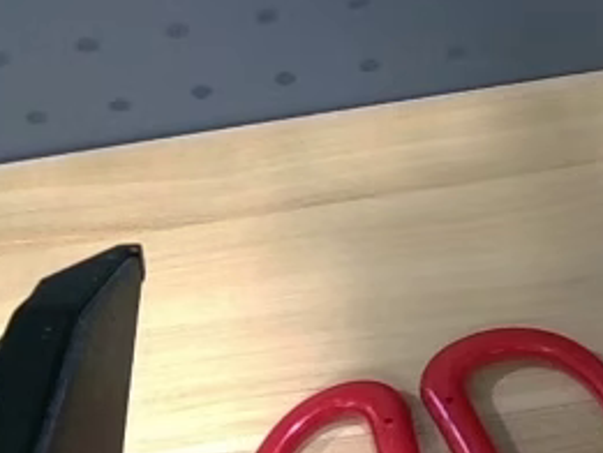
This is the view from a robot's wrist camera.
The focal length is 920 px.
Estimate the real-world distance between point x=497, y=223 and point x=35, y=109. [millimeters] Answer: 126 millimeters
If I'm looking through this camera, how far away is point x=544, y=162 in millimeters? Answer: 240 millimeters
From point x=303, y=431, how far is point x=289, y=359 in millimeters? Answer: 22 millimeters
camera to point x=35, y=109 distance pls
[millimeters] Answer: 248 millimeters
